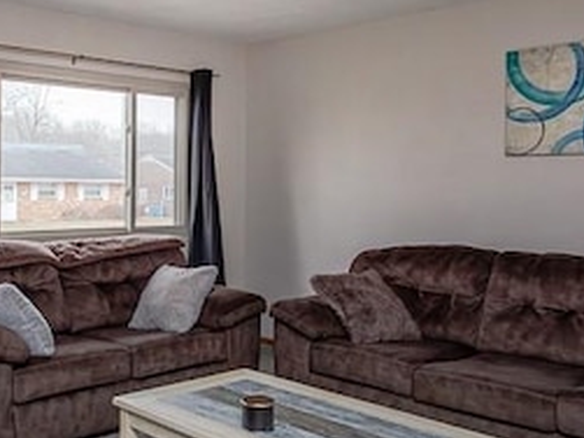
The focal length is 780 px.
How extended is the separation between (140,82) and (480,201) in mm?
2472

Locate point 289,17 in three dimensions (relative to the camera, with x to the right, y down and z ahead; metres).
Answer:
(-0.03, -1.33, 5.28)

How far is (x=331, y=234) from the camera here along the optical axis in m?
5.76

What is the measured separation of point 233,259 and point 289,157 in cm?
97

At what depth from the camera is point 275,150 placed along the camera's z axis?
240 inches

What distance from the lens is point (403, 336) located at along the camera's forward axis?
428cm

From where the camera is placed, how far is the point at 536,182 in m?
4.67

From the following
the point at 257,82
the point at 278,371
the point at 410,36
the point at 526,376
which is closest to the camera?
the point at 526,376

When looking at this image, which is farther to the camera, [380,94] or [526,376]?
[380,94]

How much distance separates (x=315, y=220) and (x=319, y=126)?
26.8 inches

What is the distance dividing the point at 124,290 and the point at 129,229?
38.2 inches

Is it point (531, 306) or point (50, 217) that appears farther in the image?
point (50, 217)

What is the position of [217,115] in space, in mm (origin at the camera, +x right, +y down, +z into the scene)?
(-592, -802, 6117)

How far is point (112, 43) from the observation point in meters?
5.29

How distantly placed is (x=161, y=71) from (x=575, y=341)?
331 cm

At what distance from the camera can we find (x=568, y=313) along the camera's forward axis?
4.01 m

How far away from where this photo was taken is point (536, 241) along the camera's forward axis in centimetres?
470

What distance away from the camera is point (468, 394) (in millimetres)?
3560

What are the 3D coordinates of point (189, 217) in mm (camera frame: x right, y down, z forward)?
(-780, -7, 5864)

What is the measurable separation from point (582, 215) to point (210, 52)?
295 cm

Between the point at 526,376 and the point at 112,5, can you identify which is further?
the point at 112,5

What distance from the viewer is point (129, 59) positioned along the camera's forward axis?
17.7 ft

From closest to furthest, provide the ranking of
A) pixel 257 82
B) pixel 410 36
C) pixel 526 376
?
pixel 526 376
pixel 410 36
pixel 257 82
